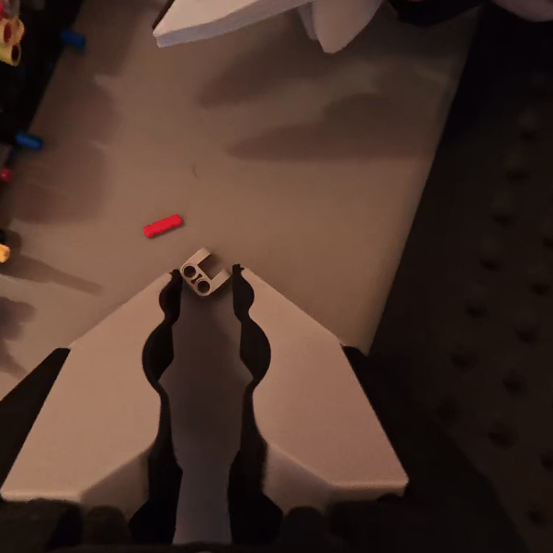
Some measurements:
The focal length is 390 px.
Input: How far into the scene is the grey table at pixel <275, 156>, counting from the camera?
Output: 7.0 in
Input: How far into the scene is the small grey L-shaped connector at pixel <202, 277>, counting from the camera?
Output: 5.8 in
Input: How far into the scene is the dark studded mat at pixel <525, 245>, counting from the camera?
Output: 7.2 in
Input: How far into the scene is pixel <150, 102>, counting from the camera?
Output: 6.4 in
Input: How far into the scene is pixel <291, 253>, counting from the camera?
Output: 6.7 in
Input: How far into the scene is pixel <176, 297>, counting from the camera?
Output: 4.7 in
